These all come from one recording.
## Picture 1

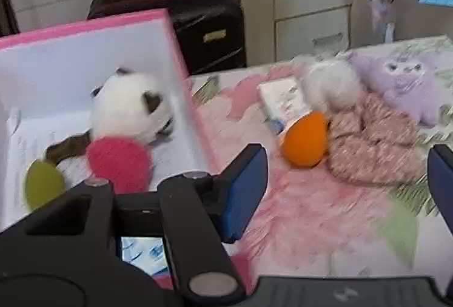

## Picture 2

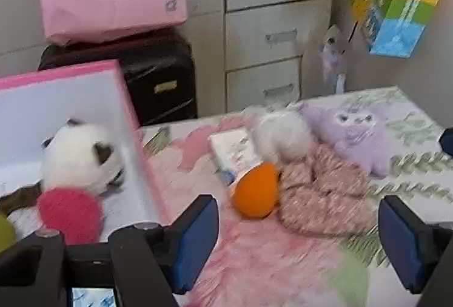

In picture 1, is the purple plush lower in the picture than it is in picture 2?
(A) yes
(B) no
B
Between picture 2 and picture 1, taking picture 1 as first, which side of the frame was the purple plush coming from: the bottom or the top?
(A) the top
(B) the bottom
A
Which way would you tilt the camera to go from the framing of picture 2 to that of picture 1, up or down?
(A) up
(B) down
B
